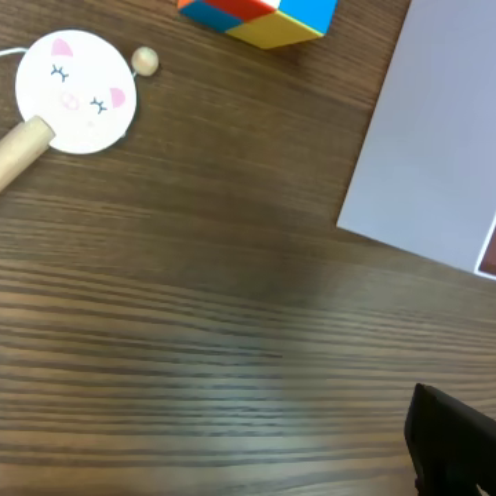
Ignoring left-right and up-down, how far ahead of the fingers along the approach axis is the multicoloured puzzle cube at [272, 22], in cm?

~13.5 centimeters

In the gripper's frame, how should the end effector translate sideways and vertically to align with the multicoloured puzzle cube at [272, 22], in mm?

right 32 millimeters, up 75 millimeters

